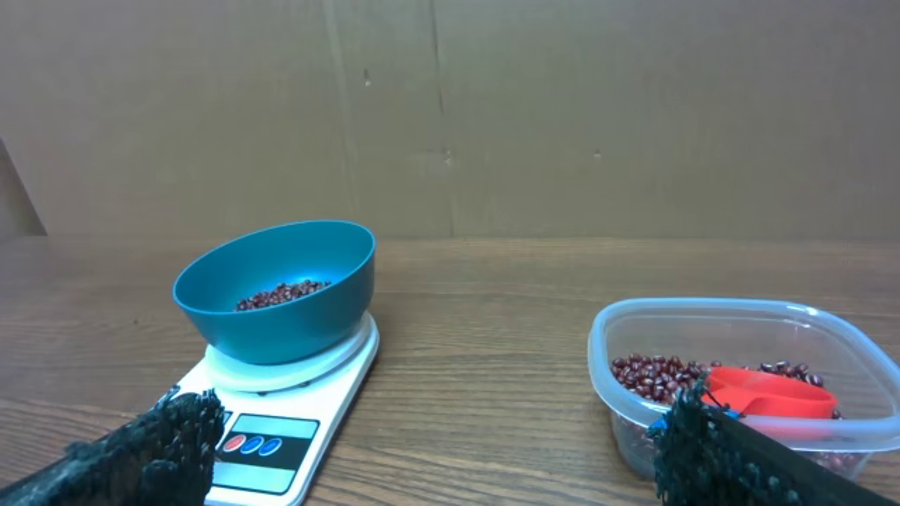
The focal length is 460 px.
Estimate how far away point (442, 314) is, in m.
0.47
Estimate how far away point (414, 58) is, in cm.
56.6
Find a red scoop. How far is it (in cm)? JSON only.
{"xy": [764, 394], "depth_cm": 24.7}
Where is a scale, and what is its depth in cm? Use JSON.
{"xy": [286, 401], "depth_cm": 34.4}
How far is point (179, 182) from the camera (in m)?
0.74
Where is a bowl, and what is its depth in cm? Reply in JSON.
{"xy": [319, 250], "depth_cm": 46.4}
